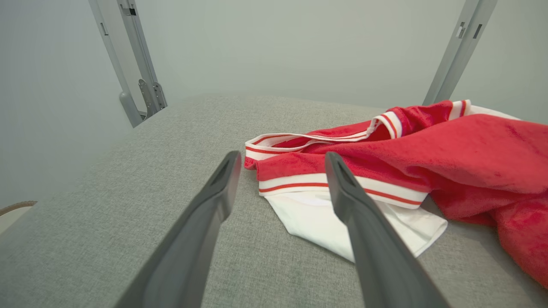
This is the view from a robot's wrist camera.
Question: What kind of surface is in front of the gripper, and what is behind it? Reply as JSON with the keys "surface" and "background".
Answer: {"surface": "flat, grey, finely speckled surface", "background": "pale plain panels with metal fittings"}

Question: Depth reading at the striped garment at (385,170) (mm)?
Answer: 189

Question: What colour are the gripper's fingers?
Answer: The gripper's fingers are dark grey or black.

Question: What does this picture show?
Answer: Two dark gripper fingers reach over a grey surface towards a crumpled piece of red and white fabric, with pale panels behind.

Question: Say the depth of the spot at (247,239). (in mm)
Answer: 182

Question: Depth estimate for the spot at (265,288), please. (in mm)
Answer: 153

